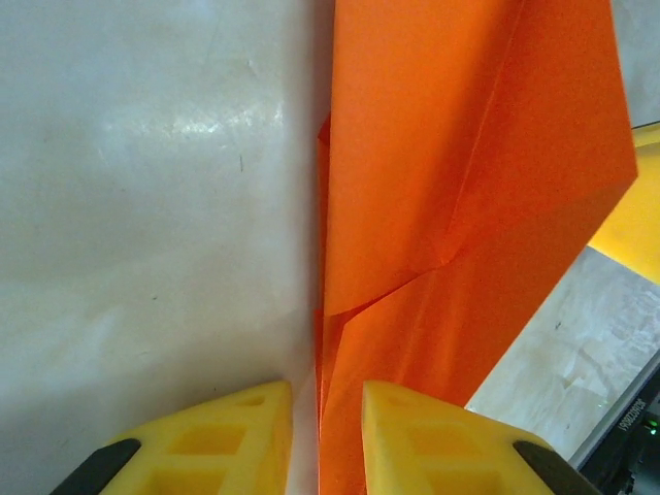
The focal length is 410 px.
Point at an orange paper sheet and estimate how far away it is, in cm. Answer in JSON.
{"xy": [477, 155], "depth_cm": 10.8}
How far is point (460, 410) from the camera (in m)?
0.075
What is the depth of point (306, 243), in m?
0.086
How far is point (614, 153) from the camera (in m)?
0.089
